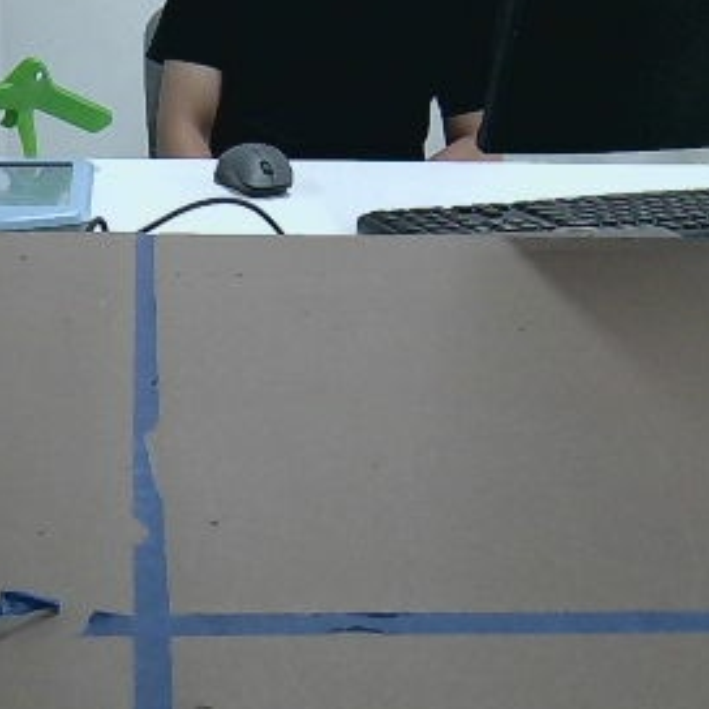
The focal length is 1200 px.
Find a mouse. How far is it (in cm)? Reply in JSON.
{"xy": [251, 170], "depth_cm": 121.0}
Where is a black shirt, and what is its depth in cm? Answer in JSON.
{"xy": [332, 35], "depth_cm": 163.8}
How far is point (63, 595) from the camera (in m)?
0.345
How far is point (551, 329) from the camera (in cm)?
55.8
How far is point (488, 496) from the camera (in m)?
0.407
